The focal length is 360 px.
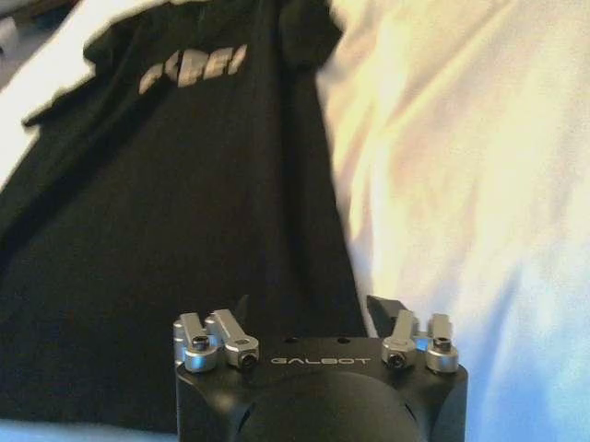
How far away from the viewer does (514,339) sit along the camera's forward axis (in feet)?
0.74

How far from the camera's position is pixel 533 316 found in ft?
0.75

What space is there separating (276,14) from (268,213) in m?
0.33

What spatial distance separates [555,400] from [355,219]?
0.17 meters

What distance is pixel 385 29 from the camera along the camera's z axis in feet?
1.37

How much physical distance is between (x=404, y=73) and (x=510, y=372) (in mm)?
285

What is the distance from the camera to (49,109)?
526 mm

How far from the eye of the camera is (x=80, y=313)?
33.7cm

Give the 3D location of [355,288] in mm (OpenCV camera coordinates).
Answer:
(48, 47, 266)

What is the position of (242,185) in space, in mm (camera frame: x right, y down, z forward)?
(-46, -38, 347)

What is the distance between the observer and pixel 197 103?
43.7cm

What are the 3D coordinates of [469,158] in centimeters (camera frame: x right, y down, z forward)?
(14.6, -5.4, 29.3)

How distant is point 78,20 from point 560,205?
974mm

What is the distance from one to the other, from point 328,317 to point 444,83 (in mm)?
246

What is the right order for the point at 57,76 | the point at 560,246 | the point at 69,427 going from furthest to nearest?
the point at 57,76
the point at 69,427
the point at 560,246

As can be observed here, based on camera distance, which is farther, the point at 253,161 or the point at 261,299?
the point at 253,161

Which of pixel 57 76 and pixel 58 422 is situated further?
pixel 57 76

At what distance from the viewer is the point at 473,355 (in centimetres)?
23.2

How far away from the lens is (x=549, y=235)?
0.25 meters

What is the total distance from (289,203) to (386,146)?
10.1 cm

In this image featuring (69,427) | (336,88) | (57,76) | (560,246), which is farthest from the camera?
(57,76)

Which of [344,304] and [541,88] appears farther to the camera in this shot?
[541,88]

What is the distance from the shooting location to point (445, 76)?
34.2cm
